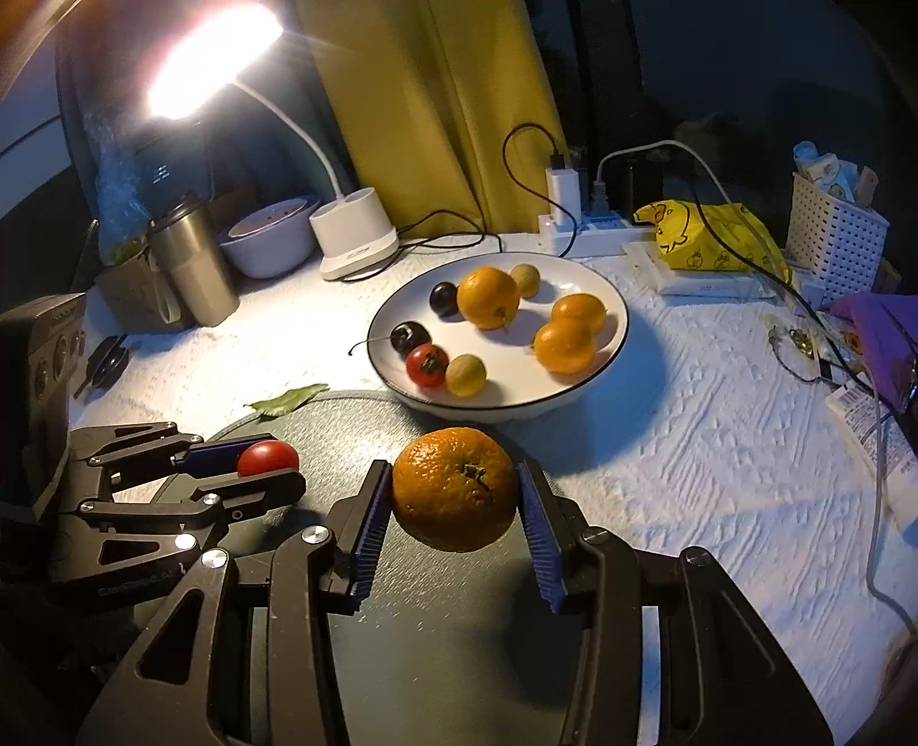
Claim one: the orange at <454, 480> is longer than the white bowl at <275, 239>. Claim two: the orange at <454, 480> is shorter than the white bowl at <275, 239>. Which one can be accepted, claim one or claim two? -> claim two
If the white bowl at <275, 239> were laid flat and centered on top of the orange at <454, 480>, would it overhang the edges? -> yes
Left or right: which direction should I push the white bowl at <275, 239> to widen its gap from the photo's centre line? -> left
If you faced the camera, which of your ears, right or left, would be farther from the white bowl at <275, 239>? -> left
